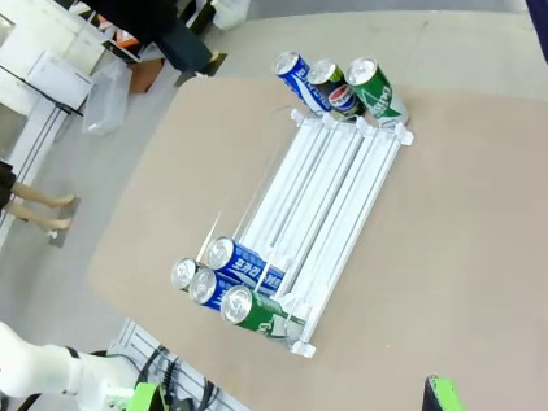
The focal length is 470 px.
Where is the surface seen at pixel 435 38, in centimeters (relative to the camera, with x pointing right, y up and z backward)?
(71.1, 76.3, -195.8)

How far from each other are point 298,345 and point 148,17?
86.21 inches

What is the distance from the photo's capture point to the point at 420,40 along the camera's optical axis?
200.7 centimetres

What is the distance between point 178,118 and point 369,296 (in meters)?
0.726

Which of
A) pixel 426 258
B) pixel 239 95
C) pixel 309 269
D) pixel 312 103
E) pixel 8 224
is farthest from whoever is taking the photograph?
pixel 8 224

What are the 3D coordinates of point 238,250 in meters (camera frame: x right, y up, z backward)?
(-0.050, -0.063, -0.662)

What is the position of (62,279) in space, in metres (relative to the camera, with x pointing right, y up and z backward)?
(-1.440, -0.479, -2.986)

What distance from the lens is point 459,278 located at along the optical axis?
0.586m

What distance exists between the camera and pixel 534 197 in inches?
22.20

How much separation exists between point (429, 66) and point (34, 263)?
310.7 centimetres

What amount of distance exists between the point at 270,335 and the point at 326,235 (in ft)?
0.613

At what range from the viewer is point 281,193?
0.825m

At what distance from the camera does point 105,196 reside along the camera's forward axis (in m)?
3.026

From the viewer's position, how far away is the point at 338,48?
2300 mm

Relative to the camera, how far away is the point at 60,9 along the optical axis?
149.49 inches

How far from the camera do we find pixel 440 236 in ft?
2.053

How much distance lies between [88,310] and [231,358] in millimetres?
2195

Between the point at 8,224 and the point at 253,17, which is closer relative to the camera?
the point at 253,17

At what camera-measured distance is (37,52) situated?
12.377 feet

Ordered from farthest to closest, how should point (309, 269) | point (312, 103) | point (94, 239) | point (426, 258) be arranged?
point (94, 239) > point (312, 103) > point (309, 269) > point (426, 258)

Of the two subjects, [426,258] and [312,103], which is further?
[312,103]

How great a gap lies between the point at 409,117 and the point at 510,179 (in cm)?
20.9

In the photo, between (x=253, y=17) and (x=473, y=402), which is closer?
(x=473, y=402)
